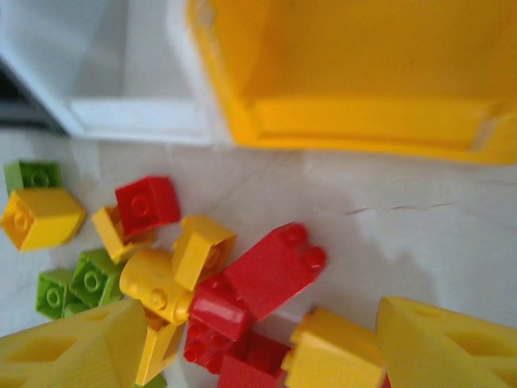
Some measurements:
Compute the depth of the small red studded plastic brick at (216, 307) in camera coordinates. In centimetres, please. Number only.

16.9

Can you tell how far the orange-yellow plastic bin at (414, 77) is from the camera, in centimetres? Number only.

15.3

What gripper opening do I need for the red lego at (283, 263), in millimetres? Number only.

30

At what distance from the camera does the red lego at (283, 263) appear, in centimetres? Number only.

15.3

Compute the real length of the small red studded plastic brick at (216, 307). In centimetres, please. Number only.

3.4

